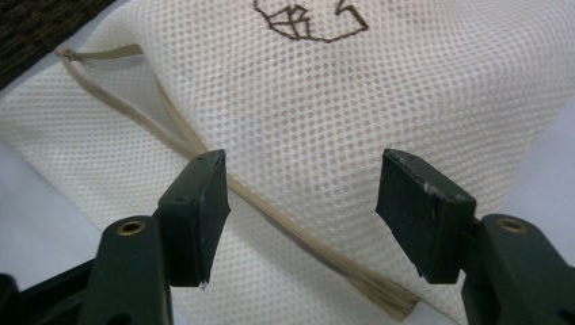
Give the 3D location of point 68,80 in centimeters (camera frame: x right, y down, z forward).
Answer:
(-14.9, -5.6, 20.0)

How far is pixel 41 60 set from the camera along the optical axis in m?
0.29

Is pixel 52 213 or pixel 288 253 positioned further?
pixel 52 213

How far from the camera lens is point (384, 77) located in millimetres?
149

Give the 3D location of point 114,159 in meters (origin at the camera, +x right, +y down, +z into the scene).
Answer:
(-0.120, -0.002, 0.204)

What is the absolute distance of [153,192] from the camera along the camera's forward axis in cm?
18.6

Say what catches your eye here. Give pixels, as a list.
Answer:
- mesh (339,102)

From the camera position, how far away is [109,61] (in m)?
0.19

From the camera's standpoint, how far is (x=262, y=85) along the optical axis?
151 millimetres

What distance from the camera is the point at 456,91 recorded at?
0.14m

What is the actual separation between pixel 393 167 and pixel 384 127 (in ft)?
0.14

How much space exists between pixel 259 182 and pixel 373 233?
5.5cm

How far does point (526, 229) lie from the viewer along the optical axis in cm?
6.5

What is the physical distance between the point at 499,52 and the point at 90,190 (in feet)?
0.87

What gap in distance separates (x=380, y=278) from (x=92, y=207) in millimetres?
189

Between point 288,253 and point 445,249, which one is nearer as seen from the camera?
point 445,249

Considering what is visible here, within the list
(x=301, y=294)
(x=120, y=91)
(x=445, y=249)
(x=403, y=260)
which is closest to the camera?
(x=445, y=249)

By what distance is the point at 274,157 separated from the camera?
136 mm
